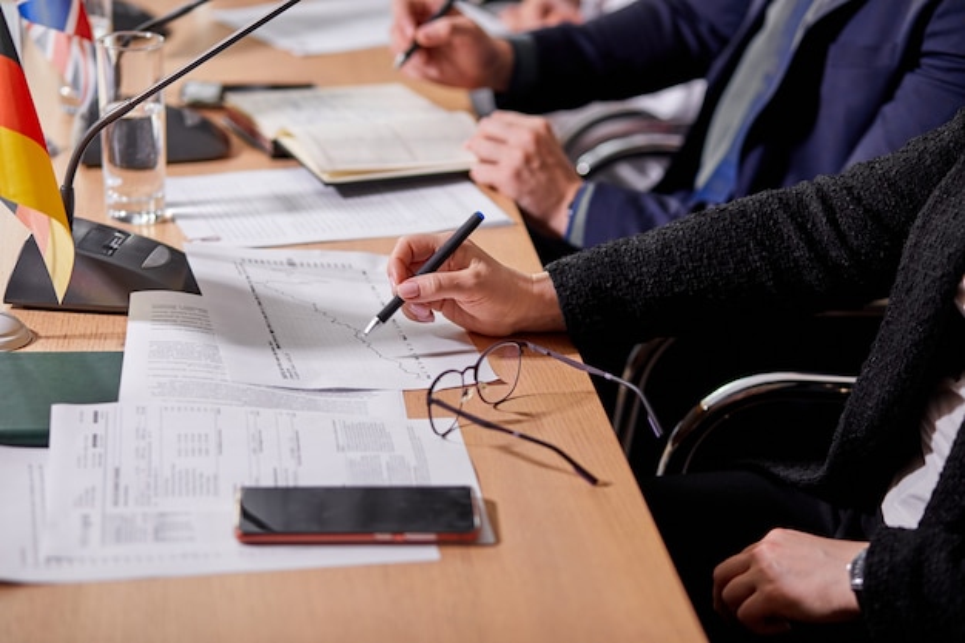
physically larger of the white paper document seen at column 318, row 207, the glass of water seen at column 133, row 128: white paper document
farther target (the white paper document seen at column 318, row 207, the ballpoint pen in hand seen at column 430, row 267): white paper document
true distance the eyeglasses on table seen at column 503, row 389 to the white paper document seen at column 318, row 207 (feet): 1
